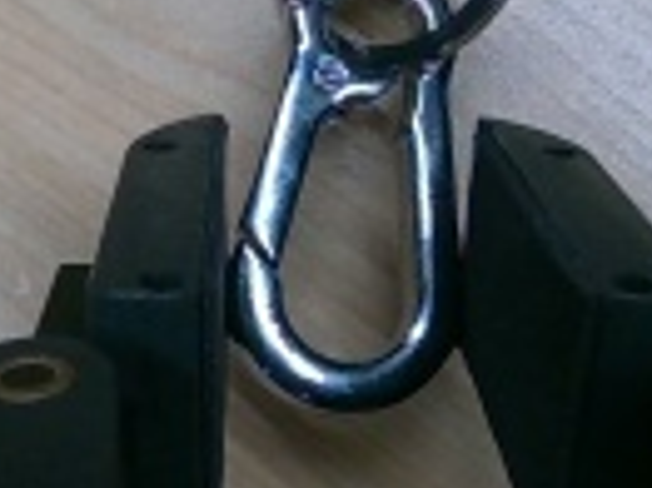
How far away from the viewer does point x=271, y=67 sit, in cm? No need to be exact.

12 centimetres

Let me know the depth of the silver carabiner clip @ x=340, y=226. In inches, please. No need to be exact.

4 inches

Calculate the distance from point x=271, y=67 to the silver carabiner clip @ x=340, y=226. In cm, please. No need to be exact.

2 centimetres

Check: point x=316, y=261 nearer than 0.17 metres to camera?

yep

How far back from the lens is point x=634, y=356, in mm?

74 millimetres

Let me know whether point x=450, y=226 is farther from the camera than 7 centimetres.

yep

